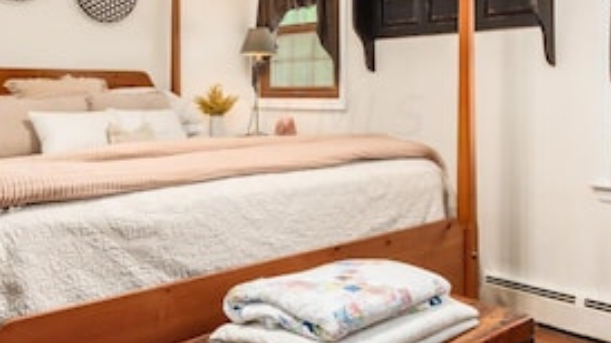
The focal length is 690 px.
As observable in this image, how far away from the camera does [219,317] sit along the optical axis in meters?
1.94

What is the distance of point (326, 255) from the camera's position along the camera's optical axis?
2258mm

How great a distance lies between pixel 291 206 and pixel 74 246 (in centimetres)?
74

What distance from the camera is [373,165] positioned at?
2608mm

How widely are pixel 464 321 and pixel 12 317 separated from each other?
3.70 ft

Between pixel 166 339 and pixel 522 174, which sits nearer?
pixel 166 339

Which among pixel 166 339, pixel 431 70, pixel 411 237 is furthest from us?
pixel 431 70

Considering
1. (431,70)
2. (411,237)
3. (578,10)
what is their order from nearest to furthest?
(411,237)
(578,10)
(431,70)

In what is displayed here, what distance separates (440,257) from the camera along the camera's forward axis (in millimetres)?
2721

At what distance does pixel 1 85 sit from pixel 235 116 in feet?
5.35

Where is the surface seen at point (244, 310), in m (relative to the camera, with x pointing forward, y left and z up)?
(1.71, 0.15, -0.34)

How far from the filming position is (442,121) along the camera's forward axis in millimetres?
3718

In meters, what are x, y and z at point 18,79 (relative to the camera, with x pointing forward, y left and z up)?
(3.63, 1.55, 0.50)

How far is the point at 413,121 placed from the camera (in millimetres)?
3862

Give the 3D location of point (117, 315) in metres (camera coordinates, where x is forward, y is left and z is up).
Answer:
(1.69, 0.46, -0.35)

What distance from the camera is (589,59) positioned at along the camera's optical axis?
3.10 m

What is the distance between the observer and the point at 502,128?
345 cm

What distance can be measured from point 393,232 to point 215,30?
2.58m

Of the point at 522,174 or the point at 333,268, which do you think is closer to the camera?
the point at 333,268

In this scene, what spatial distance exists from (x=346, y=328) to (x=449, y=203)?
144 cm

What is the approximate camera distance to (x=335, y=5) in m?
4.16

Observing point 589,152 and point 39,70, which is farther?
point 39,70

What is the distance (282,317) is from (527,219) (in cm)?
209
